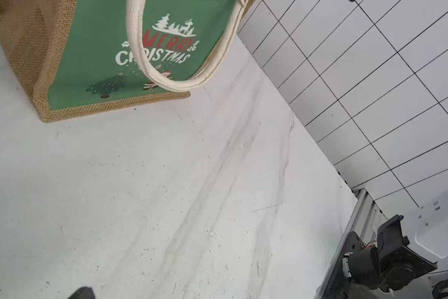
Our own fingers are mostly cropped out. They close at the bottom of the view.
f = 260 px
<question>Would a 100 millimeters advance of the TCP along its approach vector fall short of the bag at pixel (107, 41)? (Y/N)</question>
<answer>Y.</answer>
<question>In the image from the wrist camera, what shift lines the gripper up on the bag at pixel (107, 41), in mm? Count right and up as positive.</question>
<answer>[-114, 63]</answer>
